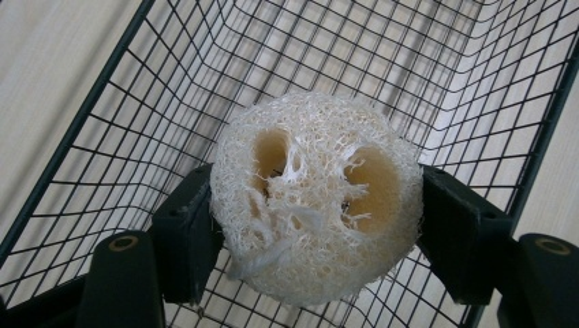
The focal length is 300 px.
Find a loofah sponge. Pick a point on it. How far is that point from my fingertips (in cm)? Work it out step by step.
Where the fingertips would meet: at (314, 183), depth ≈ 11.4 cm
Loofah sponge: at (316, 174), depth ≈ 7.9 cm
Ahead = object depth - fingertip depth = 7.9 - 11.4 = -3.5 cm
Right of the fingertips ≈ -0.3 cm
Down from the fingertips ≈ -0.5 cm
Straight-line distance = √(ahead² + right² + down²) = √((-3.5)² + (-0.3)² + (-0.5)²) = 3.5 cm
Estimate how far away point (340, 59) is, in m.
0.183
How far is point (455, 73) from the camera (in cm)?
18.9
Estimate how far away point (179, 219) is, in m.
0.067
